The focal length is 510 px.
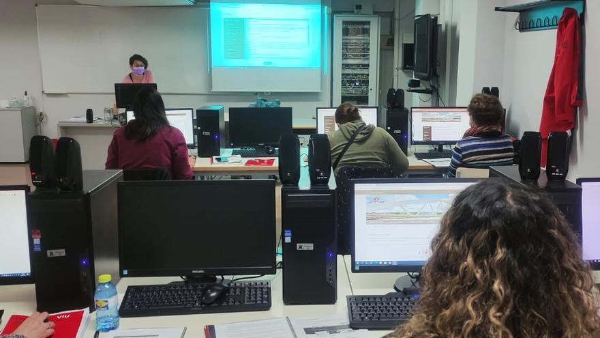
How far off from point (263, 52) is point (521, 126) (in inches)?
152

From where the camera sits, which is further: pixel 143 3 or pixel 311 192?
pixel 143 3

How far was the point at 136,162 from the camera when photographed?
3107 millimetres

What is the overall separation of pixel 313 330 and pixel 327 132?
328 cm

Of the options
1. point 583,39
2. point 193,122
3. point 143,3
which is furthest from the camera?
point 143,3

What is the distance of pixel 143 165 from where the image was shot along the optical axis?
312cm

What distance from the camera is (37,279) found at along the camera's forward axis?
5.40ft

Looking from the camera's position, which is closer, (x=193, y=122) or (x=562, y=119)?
(x=562, y=119)

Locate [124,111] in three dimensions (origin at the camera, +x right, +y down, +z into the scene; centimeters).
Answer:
(-181, -59, 528)

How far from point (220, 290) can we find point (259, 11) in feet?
19.2

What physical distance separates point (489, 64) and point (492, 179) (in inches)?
155

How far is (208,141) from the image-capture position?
440 cm

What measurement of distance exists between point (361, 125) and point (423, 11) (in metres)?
3.19

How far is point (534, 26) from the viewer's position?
13.1 ft

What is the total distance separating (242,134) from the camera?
4598mm

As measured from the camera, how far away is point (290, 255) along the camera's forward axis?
65.9 inches

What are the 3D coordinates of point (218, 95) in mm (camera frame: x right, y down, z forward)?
(-1147, -1036, 7223)

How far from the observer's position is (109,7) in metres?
6.95

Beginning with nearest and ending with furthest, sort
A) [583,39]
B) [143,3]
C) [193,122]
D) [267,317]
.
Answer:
[267,317]
[583,39]
[193,122]
[143,3]

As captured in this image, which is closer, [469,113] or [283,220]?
[283,220]

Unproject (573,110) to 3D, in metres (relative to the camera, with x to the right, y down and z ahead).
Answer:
(1.79, -0.38, 3.37)

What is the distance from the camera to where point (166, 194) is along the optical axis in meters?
1.71

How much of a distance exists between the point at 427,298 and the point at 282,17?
254 inches
